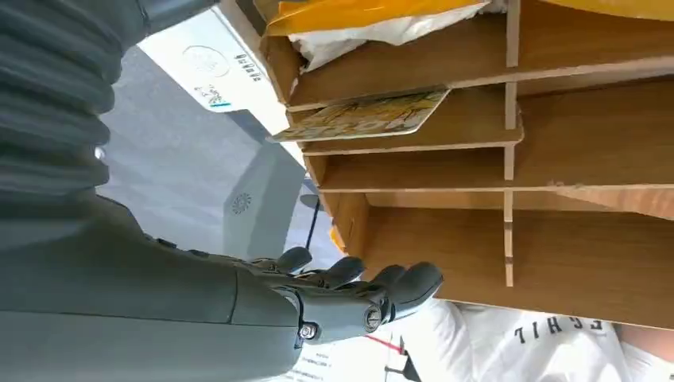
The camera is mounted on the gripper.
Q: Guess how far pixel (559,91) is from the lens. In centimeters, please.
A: Pixel (559,91) sits about 16.2 cm away.
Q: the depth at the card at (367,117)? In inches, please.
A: About 4.9 in.
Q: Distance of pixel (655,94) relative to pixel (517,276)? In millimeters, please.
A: approx 109 mm
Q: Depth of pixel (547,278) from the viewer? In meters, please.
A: 0.192 m or so.
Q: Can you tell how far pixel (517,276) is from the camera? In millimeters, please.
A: I'd estimate 199 mm.
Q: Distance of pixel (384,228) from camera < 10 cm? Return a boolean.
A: false
